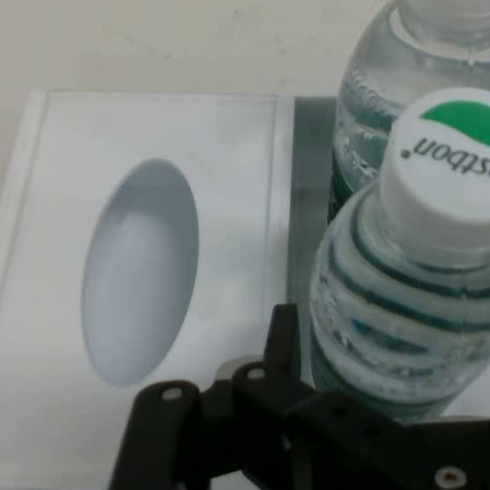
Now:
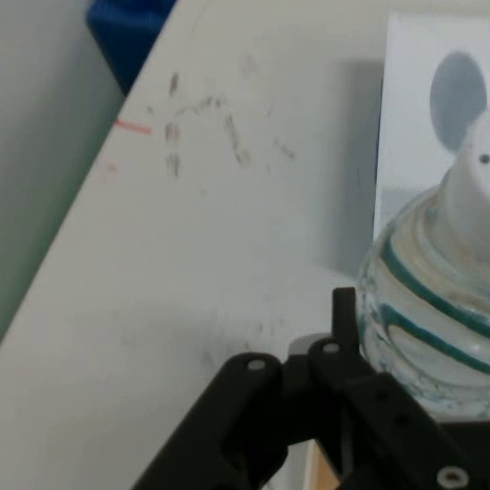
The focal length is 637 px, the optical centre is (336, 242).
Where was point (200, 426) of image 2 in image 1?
on the gripper
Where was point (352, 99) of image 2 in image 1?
hidden
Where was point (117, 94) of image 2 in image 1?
out of view
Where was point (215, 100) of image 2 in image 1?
out of view
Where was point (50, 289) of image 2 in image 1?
out of view
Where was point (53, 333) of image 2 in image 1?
out of view
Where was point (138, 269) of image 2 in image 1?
out of view
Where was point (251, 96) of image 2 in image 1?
out of view
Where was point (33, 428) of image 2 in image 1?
out of view
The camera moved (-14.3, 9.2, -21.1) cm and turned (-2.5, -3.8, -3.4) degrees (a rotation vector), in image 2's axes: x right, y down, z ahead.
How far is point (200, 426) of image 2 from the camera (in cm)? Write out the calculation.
Same point in image 1: it moves with the camera, so can't triangulate
Estimated depth ≈ 11.6 cm
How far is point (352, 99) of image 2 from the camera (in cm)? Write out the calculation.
Same point in image 1: hidden, so can't triangulate
Estimated depth ≈ 56.5 cm
